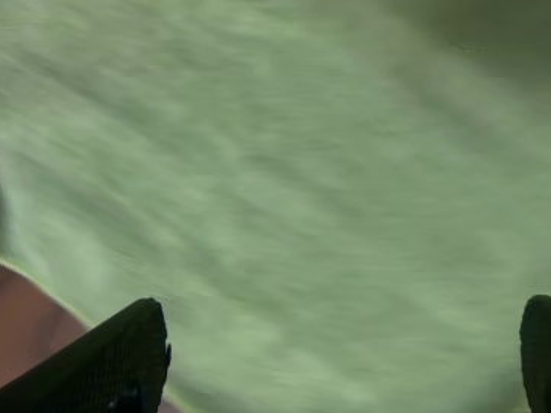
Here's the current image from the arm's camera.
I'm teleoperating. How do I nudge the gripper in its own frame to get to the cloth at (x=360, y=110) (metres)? 0.009 m to the right, 0.006 m up, 0.114 m forward
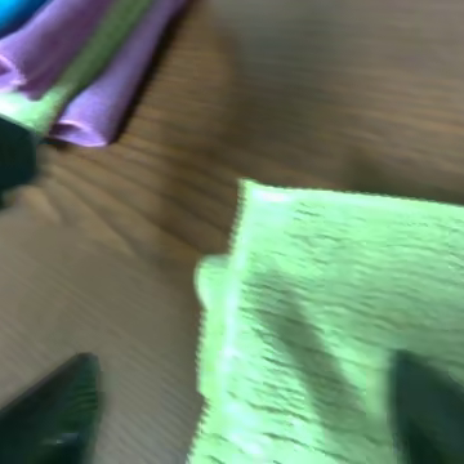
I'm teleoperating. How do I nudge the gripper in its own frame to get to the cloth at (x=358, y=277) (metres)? 0.037 m to the right, 0.004 m up, 0.040 m forward
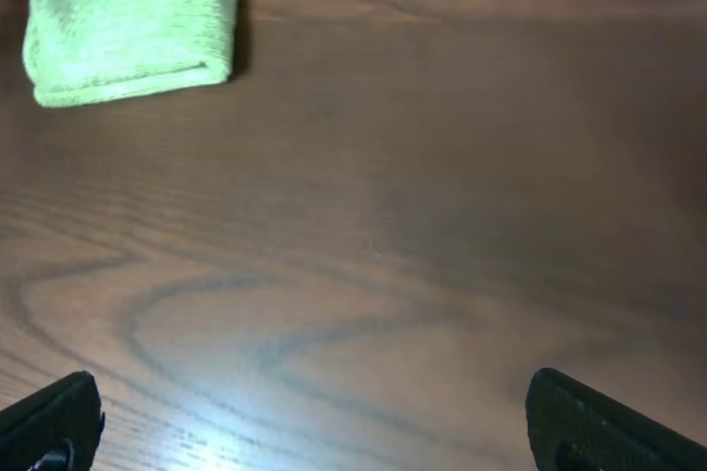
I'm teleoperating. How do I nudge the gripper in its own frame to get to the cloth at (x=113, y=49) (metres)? 0.129 m to the left, 0.067 m up, 0.242 m forward
